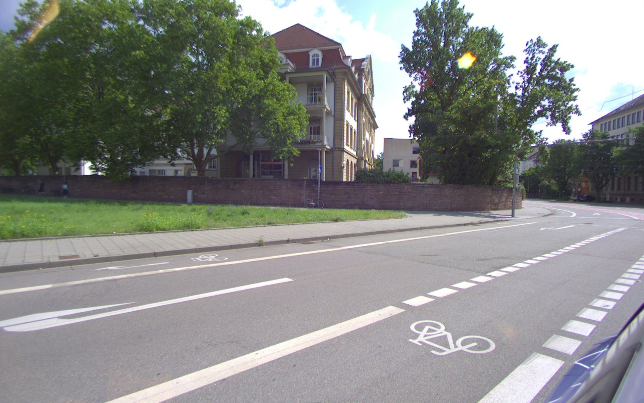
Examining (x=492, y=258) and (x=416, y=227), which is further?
(x=416, y=227)

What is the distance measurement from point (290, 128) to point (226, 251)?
2037 cm

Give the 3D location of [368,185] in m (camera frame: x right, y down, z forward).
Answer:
(4.20, -0.99, 27.56)

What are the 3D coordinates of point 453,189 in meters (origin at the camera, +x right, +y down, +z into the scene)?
(12.02, -0.70, 29.38)

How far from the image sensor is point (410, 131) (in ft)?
124

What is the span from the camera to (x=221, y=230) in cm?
1192

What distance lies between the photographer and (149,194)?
31845 millimetres

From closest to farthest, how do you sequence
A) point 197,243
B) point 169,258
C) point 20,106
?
point 169,258, point 197,243, point 20,106

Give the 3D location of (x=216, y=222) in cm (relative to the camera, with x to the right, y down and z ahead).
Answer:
(-406, 97, 1338)

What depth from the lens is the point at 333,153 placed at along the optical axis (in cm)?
3977

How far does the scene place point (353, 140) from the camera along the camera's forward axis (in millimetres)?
46815

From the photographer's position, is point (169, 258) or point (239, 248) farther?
point (239, 248)

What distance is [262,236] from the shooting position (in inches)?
408

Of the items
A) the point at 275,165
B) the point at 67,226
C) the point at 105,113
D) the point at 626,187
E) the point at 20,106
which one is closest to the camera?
the point at 67,226

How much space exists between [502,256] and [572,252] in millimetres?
2308

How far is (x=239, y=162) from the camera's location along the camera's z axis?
4355 cm

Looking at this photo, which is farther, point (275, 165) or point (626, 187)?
point (626, 187)

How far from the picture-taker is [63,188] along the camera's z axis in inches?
1334

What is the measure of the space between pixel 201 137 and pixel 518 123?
95.0ft

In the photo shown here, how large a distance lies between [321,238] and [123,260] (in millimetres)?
6067

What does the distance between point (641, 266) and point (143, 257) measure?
11.3 metres

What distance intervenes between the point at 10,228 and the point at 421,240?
1197 cm

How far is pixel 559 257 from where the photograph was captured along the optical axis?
8415 mm
